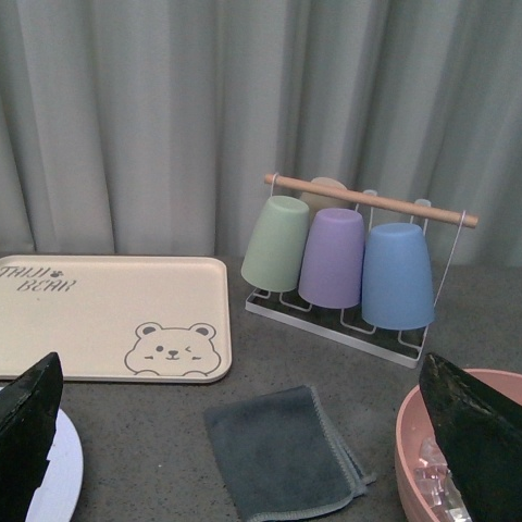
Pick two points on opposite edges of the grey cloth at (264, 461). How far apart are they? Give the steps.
Actual span ≈ 12.1 cm
Opposite edges: (222, 474), (342, 439)
Span in pixels = √((342 - 222)² + (474 - 439)²) = 125 px
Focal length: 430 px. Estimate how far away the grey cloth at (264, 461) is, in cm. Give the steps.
Depth = focal length · actual span / span in pixels = 430 · 12.1 / 125 = 41.6 cm
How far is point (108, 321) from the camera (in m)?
0.593
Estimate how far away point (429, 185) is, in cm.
70.3
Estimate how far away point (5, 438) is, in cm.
7.3
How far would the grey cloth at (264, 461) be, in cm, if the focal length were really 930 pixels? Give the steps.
Depth = focal length · actual span / span in pixels = 930 · 12.1 / 125 = 90.0 cm
